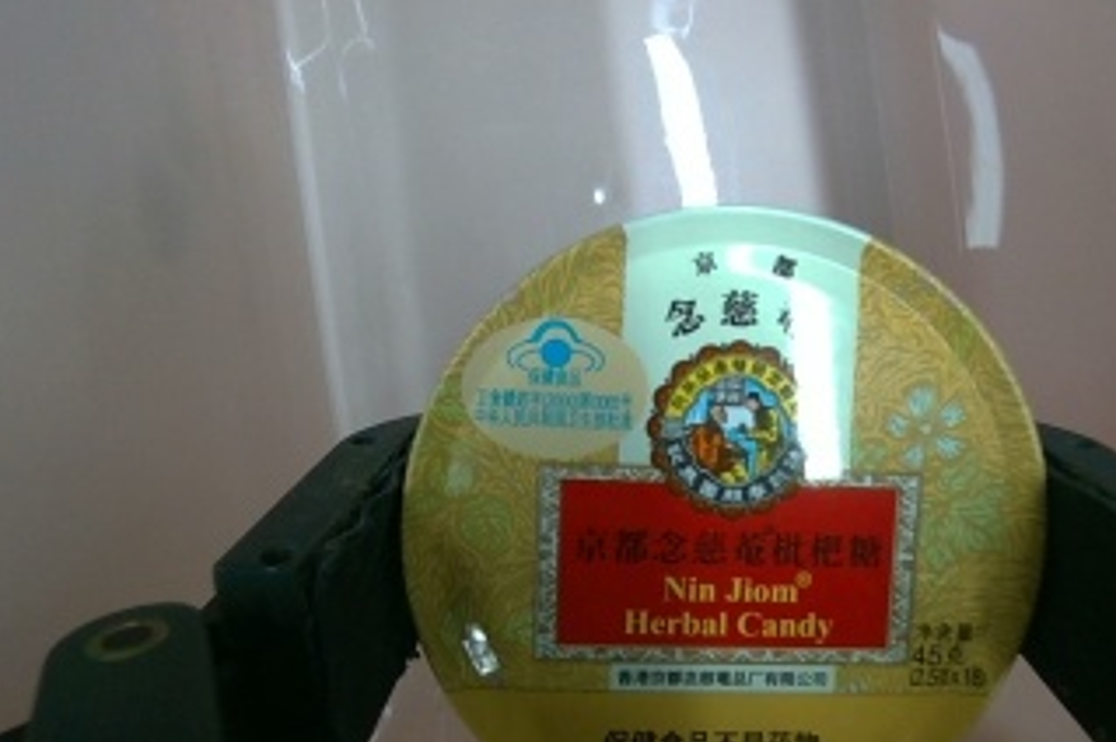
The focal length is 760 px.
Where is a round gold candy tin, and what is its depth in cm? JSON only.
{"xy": [722, 509], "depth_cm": 7.7}
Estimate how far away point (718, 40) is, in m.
0.186
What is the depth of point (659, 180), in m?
0.185
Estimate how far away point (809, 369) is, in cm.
7.7
